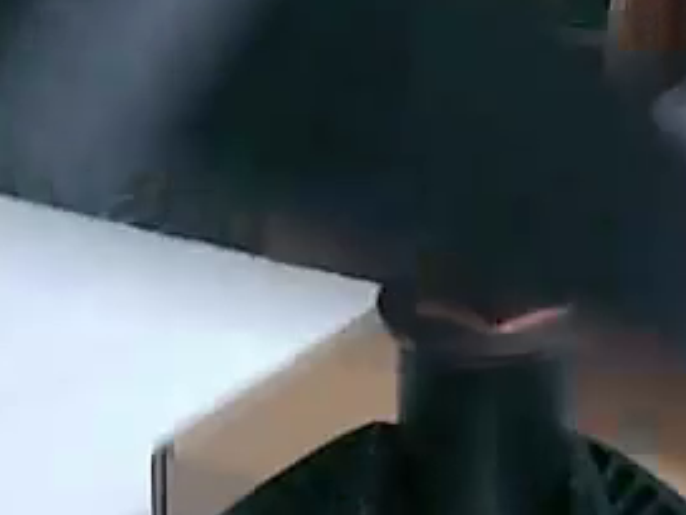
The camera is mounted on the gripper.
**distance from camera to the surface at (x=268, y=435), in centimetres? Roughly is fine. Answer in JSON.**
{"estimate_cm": 28}

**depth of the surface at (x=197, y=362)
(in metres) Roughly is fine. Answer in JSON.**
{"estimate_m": 0.42}

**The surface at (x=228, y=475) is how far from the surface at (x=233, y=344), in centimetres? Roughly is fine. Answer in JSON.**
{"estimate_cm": 19}

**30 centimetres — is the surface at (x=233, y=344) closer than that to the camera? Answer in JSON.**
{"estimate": false}

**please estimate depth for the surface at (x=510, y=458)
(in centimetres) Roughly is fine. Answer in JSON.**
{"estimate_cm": 12}

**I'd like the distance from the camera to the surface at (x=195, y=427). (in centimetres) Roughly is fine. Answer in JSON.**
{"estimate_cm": 26}

